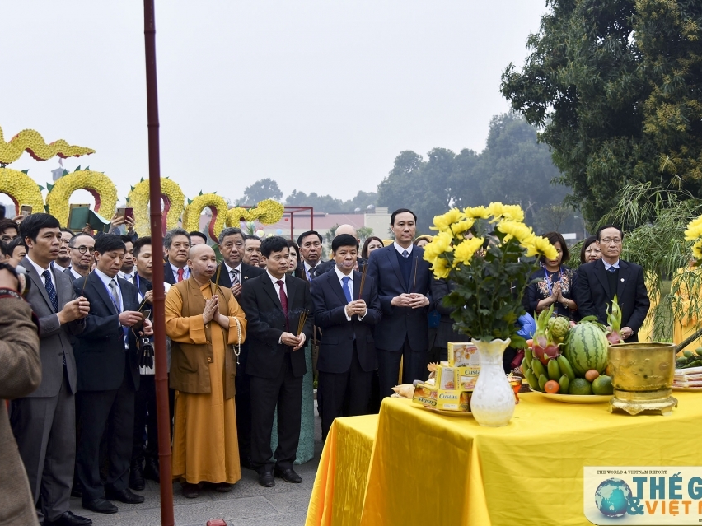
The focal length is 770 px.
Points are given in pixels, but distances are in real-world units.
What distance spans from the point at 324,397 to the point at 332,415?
6.3 inches

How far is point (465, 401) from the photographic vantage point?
2797 millimetres

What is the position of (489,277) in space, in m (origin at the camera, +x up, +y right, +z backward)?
(-0.05, 0.48, -2.67)

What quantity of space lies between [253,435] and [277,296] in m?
1.06

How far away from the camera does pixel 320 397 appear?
6.49m

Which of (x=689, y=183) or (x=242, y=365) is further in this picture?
(x=689, y=183)

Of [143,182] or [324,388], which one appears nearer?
[324,388]

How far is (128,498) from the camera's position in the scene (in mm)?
5314

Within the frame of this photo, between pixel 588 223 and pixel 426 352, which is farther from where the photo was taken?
pixel 588 223

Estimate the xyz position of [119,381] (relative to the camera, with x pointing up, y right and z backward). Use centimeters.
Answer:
(-80, -155, -518)

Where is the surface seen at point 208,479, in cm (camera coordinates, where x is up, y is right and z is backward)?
(-152, -100, -541)

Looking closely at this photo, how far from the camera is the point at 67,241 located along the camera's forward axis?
20.9 ft

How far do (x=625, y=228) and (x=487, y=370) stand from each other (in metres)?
6.53

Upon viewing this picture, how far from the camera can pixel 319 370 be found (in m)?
6.08

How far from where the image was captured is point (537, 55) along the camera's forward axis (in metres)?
17.1

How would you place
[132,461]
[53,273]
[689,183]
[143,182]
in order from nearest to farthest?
[53,273], [132,461], [143,182], [689,183]

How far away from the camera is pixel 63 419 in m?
4.74

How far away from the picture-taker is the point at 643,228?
769cm

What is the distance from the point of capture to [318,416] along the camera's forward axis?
8173 mm

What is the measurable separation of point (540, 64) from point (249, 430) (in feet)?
43.0

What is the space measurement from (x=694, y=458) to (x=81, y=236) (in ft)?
15.0

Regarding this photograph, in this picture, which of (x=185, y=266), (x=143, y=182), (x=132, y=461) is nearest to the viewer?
(x=132, y=461)

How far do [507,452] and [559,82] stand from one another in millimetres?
15238
